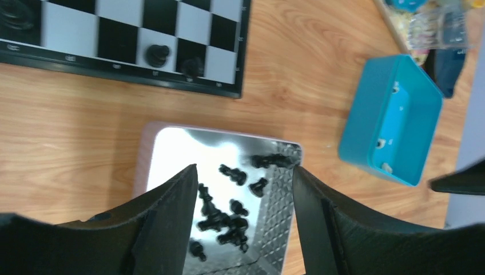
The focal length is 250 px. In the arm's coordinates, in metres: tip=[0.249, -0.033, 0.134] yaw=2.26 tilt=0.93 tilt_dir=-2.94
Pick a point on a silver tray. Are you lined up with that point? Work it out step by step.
Silver tray: pixel (177, 145)
Going straight down, the gripper lands at: (179, 144)
Gap right in the picture: about -0.002 m
Gap up in the picture: about -0.001 m
Picture right, in the arm's axes = (cos(yaw), sin(yaw)) = (cos(2.26), sin(2.26)) = (-0.636, 0.772)
Picture up, in the arm's axes = (-sin(yaw), cos(yaw)) = (-0.772, -0.636)
Move = gap right * picture right + gap up * picture up = -0.002 * (-0.636, 0.772) + (-0.001) * (-0.772, -0.636) = (0.002, -0.001) m
New position = tip + move = (0.249, -0.033) + (0.002, -0.001) = (0.251, -0.034) m
Distance to move = sqrt(0.002^2 + (-0.001)^2) = 0.002 m
Lined up (within 0.02 m)? 0.002 < 0.02, so yes
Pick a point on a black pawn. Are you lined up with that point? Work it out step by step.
Black pawn: pixel (257, 187)
Going straight down, the gripper lands at: (179, 144)
Gap right in the picture: about 0.097 m
Gap up in the picture: about -0.059 m
Picture right, in the arm's axes = (cos(yaw), sin(yaw)) = (cos(2.26), sin(2.26)) = (-0.636, 0.772)
Picture up, in the arm's axes = (-sin(yaw), cos(yaw)) = (-0.772, -0.636)
Move = gap right * picture right + gap up * picture up = 0.097 * (-0.636, 0.772) + (-0.059) * (-0.772, -0.636) = (-0.016, 0.112) m
New position = tip + move = (0.249, -0.033) + (-0.016, 0.112) = (0.233, 0.079) m
Distance to move = sqrt((-0.016)^2 + 0.112^2) = 0.113 m
Lined up (within 0.02 m)? 0.113 >= 0.02, so no
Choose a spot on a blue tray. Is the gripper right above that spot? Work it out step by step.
Blue tray: pixel (386, 140)
Going straight down, the gripper lands at: (179, 144)
Gap right in the picture: about 0.408 m
Gap up in the picture: about -0.016 m
Picture right, in the arm's axes = (cos(yaw), sin(yaw)) = (cos(2.26), sin(2.26)) = (-0.636, 0.772)
Picture up, in the arm's axes = (-sin(yaw), cos(yaw)) = (-0.772, -0.636)
Move = gap right * picture right + gap up * picture up = 0.408 * (-0.636, 0.772) + (-0.016) * (-0.772, -0.636) = (-0.247, 0.325) m
New position = tip + move = (0.249, -0.033) + (-0.247, 0.325) = (0.002, 0.292) m
Distance to move = sqrt((-0.247)^2 + 0.325^2) = 0.408 m
Lined up (within 0.02 m)? 0.408 >= 0.02, so no
